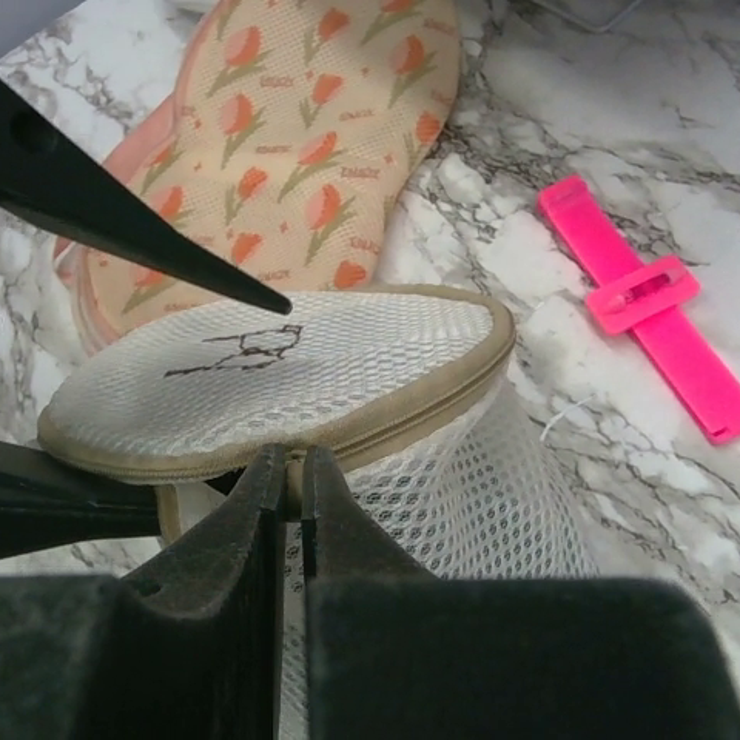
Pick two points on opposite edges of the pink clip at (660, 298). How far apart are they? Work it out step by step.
Physical size ≈ 4.1 cm
Opposite edges: (628, 330), (688, 272)
Size in pixels = √((688 - 628)² + (330 - 272)²) = 83 px
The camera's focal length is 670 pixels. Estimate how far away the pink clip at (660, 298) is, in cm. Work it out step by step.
Distance from the camera = focal length × physical size / size in pixels = 670 × 4.1 / 83 = 33.1 cm
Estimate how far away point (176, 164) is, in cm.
42.7
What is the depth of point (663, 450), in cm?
30.5
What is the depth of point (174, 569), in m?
0.079
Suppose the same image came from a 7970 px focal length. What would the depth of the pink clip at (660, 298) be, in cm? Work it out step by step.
Distance from the camera = focal length × physical size / size in pixels = 7970 × 4.1 / 83 = 393.7 cm
